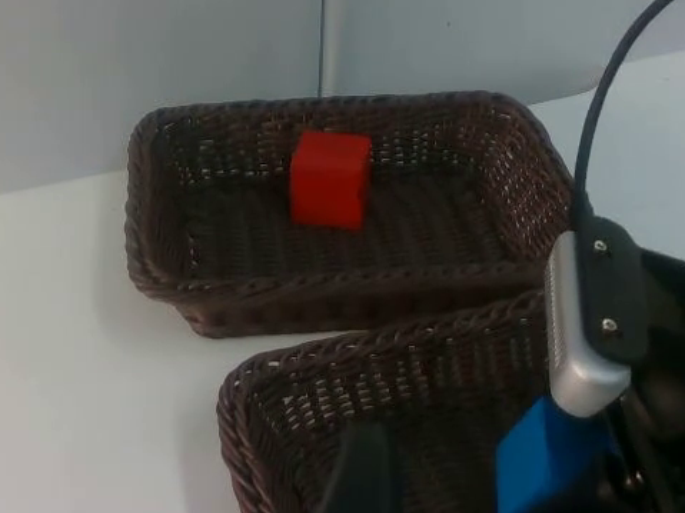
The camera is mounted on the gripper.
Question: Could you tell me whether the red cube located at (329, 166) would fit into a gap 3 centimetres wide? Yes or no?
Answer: No.

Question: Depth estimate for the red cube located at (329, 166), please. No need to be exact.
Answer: 0.59 metres.

